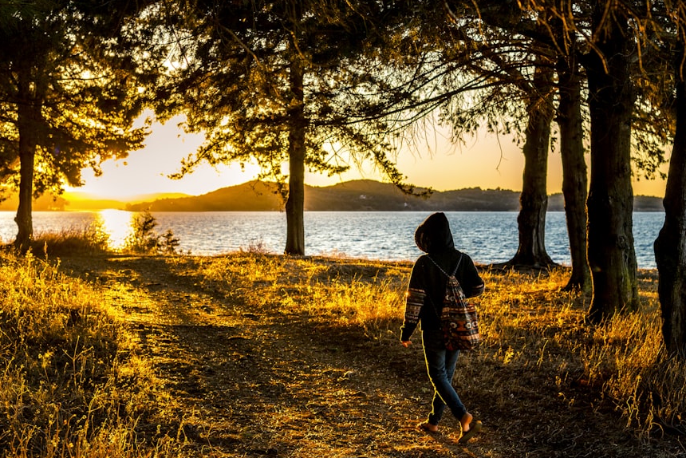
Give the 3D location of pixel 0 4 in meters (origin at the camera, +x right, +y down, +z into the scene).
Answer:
(-3.68, -2.41, 5.93)

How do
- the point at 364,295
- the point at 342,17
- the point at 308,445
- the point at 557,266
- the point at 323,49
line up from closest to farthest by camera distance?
1. the point at 308,445
2. the point at 342,17
3. the point at 323,49
4. the point at 364,295
5. the point at 557,266

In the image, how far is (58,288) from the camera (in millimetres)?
8711

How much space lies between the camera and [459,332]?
4.47 m

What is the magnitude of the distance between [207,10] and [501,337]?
18.4 ft

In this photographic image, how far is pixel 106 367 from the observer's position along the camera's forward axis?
18.6 feet

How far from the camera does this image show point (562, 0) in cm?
271

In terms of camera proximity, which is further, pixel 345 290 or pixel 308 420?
pixel 345 290

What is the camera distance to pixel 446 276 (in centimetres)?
457

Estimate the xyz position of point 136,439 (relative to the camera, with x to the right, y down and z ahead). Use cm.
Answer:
(-144, 147, 390)

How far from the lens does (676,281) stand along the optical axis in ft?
18.1

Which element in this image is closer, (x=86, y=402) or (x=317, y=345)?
(x=86, y=402)

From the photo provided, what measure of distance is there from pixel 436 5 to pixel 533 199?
31.9 ft

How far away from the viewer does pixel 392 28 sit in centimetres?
742

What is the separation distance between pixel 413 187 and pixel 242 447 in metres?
11.7

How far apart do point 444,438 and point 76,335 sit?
4344 millimetres

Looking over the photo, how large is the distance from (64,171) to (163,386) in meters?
19.5

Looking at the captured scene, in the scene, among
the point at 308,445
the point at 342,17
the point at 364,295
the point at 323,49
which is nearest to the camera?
the point at 308,445

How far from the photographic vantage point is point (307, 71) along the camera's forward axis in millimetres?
8481

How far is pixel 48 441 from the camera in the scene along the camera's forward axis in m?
3.54

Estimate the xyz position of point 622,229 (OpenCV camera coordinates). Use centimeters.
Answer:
(415, 1, 803)

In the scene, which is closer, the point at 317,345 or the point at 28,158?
the point at 317,345

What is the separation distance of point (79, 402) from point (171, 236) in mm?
18951
